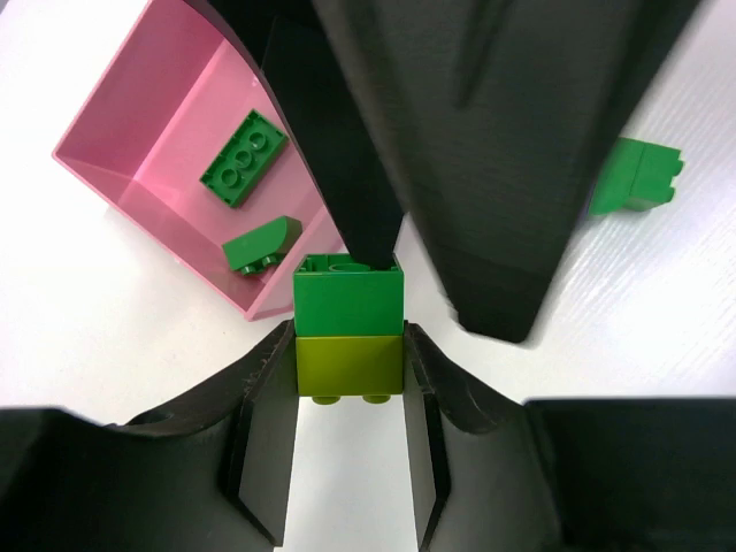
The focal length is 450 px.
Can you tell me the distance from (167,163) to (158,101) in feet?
0.15

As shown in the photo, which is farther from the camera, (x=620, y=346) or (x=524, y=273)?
(x=620, y=346)

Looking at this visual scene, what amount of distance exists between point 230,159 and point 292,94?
20.3cm

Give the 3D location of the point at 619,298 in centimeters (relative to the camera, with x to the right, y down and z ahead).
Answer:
(15.5, 1.4, 28.1)

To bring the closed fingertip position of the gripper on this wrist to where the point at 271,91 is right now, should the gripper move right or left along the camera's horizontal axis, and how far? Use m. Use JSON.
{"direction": "left", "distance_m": 0.023}

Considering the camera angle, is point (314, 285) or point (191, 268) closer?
point (314, 285)

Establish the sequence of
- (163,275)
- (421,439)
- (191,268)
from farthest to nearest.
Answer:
(163,275) > (191,268) > (421,439)

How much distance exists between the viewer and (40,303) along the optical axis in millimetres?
358

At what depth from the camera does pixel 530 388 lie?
0.29 m

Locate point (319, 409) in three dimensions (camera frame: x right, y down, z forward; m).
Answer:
(-0.037, 0.093, 0.315)

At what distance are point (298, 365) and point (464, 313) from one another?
0.249 feet

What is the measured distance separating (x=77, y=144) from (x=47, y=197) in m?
0.11

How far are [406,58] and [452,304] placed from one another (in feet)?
0.11

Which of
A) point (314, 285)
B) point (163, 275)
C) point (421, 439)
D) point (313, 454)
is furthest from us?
point (163, 275)

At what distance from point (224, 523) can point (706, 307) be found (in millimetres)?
303

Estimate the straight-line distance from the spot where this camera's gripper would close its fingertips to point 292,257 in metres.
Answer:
0.10

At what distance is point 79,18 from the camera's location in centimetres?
35.6

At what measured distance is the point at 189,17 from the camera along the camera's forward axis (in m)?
0.29

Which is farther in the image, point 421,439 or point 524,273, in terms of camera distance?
point 421,439

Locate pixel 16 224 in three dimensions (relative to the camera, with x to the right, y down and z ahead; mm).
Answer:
(-290, -42, 363)

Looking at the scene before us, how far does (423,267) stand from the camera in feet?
1.00

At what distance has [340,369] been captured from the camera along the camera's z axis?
132 millimetres

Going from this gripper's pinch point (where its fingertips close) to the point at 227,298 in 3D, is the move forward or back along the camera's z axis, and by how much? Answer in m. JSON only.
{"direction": "forward", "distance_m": 0.106}

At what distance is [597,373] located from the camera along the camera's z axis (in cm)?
28.3

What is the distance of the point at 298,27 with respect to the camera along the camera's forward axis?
0.13m

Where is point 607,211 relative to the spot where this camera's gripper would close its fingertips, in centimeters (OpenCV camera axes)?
(14.1, -5.6, 10.7)

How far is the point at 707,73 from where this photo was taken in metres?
0.27
